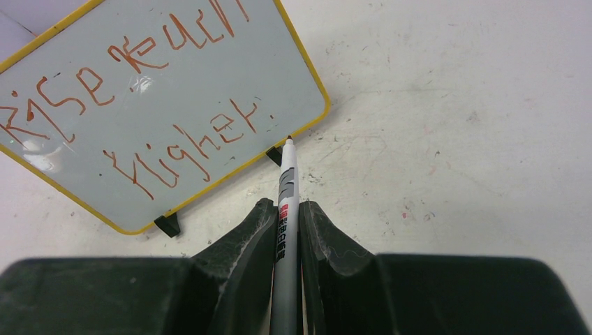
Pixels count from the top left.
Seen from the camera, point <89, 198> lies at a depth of 33.3 cm.
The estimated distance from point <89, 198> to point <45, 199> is 24.6 cm.
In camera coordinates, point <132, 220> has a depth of 36.2 cm.
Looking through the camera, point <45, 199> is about 49.4 cm away.
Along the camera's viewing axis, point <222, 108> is 31.8 cm out.
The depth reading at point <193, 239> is 36.5 cm.
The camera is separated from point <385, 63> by 38.2 cm.
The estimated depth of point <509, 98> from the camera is 31.0 cm.
